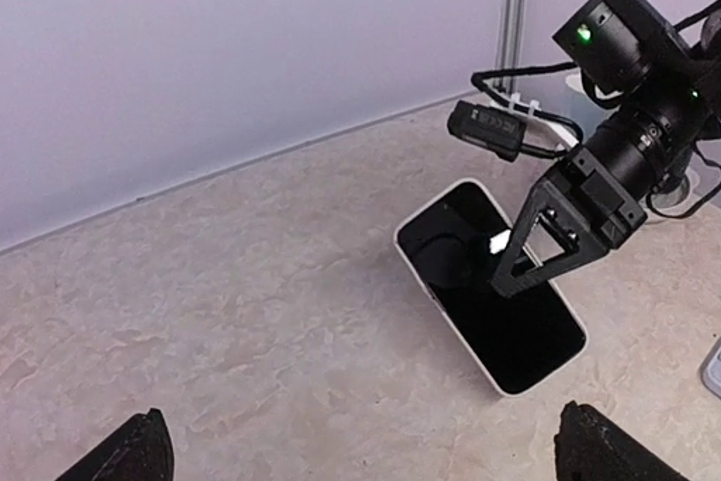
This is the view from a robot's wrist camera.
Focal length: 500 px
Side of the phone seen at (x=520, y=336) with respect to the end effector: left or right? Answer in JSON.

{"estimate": "right"}

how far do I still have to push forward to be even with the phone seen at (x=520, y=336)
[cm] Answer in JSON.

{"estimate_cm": 18.2}

